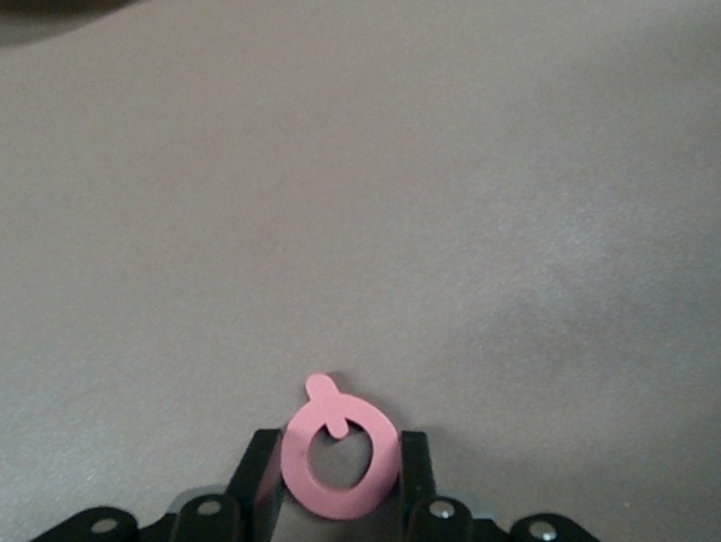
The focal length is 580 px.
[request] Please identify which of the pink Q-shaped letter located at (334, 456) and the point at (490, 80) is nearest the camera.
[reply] The pink Q-shaped letter located at (334, 456) is in front.
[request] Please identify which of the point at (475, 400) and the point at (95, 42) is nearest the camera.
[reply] The point at (475, 400) is in front.
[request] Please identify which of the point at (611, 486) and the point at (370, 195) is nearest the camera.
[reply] The point at (611, 486) is in front.
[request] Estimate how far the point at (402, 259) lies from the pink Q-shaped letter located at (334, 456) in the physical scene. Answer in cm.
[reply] ~6 centimetres
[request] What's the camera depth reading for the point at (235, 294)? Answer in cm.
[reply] It's 17 centimetres away.
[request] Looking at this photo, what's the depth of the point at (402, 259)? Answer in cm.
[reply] I'd say 17 centimetres.
